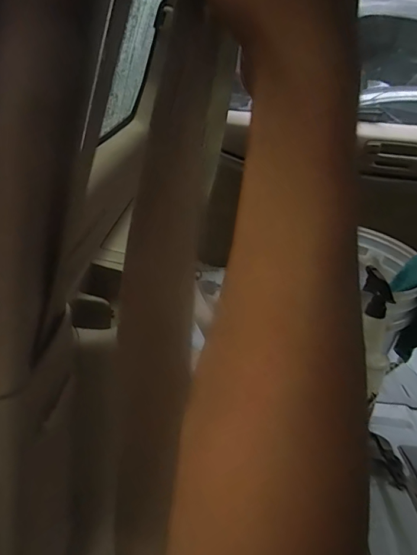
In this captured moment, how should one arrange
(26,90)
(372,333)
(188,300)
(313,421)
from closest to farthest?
(313,421) → (26,90) → (188,300) → (372,333)

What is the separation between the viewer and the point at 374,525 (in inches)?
30.55

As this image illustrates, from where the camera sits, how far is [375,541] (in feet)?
2.50

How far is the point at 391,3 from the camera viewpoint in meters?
1.27

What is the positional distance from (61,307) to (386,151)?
1.26 meters

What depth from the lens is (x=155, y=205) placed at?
23.4 centimetres

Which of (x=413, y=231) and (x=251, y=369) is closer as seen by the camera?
(x=251, y=369)

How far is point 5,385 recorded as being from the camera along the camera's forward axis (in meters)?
0.28

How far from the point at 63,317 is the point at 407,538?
2.413 ft

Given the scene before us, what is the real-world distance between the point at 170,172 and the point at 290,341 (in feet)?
0.41

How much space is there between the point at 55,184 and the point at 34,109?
46 millimetres

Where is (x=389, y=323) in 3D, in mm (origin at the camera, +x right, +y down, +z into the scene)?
(311, 80, 729)

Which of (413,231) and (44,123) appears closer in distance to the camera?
(44,123)

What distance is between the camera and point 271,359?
15.2 centimetres

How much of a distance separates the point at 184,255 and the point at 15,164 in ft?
0.35

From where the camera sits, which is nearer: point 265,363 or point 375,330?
point 265,363

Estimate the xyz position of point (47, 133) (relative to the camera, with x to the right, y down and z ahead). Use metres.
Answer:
(-0.086, -0.076, 0.206)

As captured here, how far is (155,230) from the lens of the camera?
0.24 metres

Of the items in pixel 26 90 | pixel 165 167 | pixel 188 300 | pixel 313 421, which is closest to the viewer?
pixel 313 421

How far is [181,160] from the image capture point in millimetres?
224

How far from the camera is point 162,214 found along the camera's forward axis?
9.33 inches

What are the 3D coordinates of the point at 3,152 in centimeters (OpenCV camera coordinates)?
(-10.4, -6.3, 19.5)

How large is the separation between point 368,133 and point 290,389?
1371 mm
